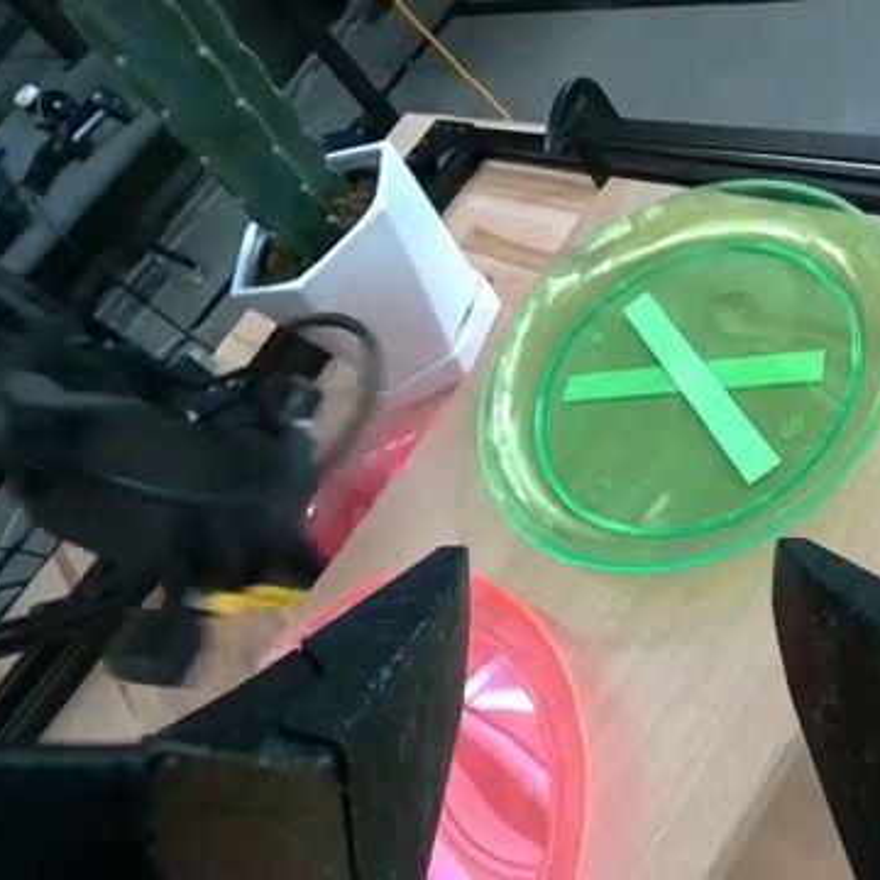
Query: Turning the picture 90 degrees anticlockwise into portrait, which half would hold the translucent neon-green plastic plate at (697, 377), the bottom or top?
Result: Top.
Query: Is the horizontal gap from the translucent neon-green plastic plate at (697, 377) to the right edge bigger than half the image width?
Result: No.
